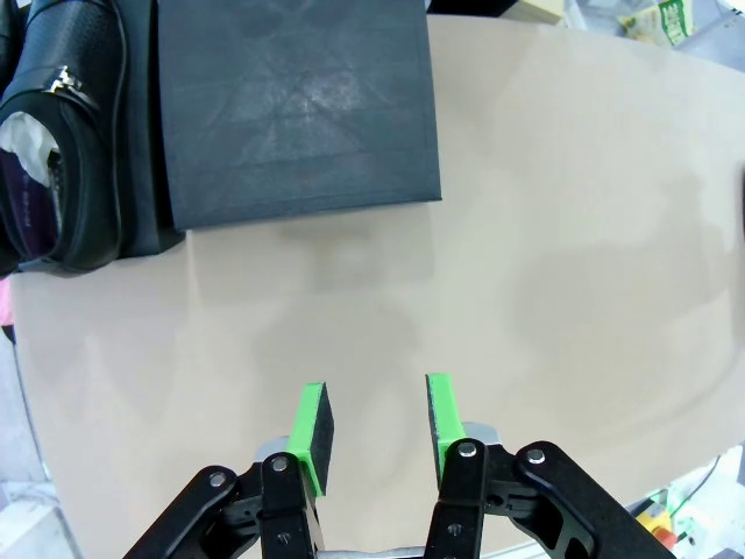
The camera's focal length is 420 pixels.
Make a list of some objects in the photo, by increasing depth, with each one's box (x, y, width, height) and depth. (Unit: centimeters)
- black box: [158, 0, 282, 229], 29.2 cm
- green and white packet: [619, 0, 75, 47], 114.4 cm

